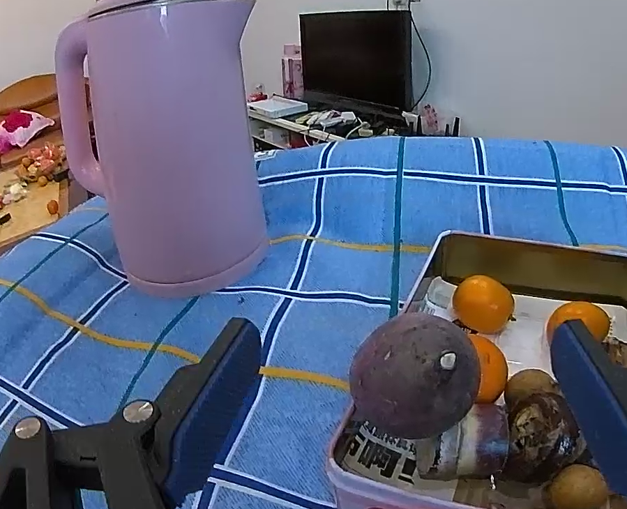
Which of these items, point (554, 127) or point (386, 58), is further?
point (386, 58)

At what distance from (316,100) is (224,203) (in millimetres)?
2042

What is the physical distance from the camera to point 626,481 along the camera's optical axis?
0.058 metres

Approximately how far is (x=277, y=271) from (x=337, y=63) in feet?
6.179

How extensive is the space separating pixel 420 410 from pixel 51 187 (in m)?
1.849

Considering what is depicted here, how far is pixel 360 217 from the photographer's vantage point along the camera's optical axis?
1.262 ft

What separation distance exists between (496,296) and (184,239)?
22.3cm

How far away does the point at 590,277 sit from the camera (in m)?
0.254

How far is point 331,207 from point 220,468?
0.265 m

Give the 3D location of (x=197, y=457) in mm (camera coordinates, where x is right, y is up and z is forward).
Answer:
(-26, -42, 81)

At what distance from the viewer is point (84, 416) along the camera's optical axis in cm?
22.4

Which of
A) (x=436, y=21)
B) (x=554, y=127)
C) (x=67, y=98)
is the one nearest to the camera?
(x=67, y=98)

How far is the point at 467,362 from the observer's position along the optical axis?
14.5cm

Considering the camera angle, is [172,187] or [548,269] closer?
[548,269]

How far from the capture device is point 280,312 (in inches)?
11.58

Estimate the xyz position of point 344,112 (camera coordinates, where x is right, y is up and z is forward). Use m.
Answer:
(0.140, 0.685, 2.000)

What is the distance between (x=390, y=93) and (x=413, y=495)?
184.0cm

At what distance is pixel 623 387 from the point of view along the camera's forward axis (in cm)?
7.0

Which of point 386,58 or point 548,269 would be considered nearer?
point 548,269

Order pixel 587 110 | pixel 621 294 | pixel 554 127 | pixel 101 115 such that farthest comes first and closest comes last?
pixel 554 127
pixel 587 110
pixel 101 115
pixel 621 294

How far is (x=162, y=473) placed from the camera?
7.0cm

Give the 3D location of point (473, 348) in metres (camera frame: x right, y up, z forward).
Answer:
(0.059, -0.037, 0.152)

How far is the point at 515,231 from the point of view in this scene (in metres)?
0.341
